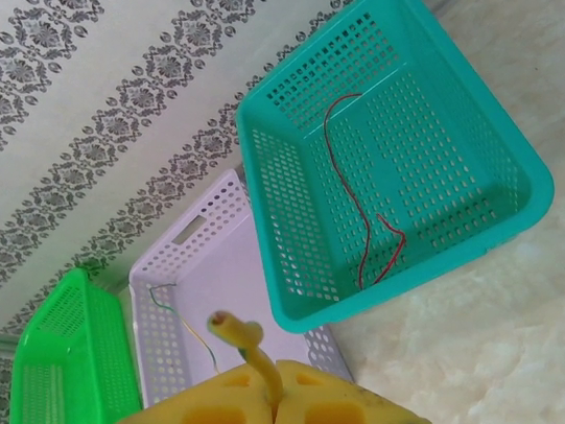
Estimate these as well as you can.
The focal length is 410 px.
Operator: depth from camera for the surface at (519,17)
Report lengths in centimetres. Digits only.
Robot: 47.8
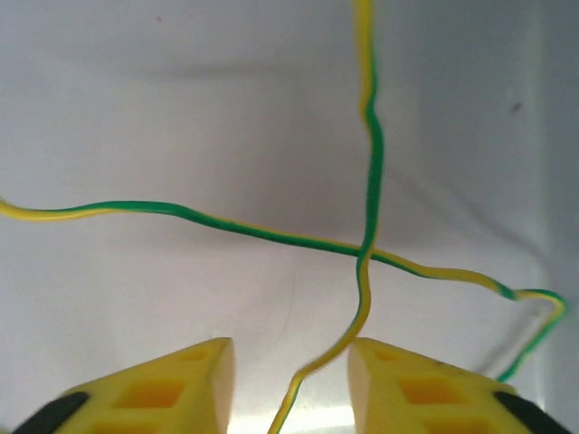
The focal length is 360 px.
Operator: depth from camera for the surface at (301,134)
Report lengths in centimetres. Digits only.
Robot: 12.1
